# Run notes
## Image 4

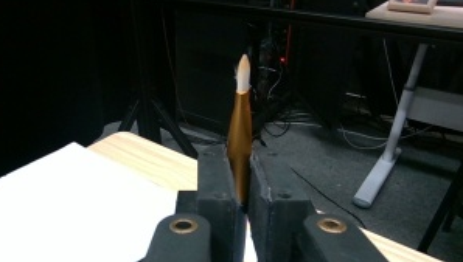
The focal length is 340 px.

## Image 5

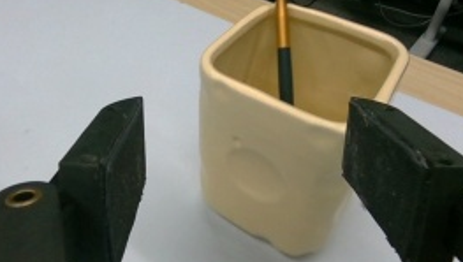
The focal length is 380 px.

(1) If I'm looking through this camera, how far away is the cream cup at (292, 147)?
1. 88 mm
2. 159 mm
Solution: 2
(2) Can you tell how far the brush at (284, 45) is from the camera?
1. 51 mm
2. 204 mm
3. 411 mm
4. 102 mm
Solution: 2
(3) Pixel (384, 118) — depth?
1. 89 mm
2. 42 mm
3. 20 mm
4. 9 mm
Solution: 1
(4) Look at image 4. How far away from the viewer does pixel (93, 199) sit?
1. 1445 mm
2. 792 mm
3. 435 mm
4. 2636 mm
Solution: 3
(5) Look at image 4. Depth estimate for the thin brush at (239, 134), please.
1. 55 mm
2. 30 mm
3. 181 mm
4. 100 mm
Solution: 4
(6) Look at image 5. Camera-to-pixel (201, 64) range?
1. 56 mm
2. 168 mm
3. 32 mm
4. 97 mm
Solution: 2
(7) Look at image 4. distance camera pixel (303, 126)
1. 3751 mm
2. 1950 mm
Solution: 2
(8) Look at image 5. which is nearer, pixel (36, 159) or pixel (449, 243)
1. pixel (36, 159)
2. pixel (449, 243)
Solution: 2
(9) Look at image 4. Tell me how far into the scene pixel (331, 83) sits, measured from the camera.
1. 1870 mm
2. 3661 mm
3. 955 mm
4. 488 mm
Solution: 1
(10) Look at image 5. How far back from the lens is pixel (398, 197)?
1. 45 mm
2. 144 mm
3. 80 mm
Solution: 3
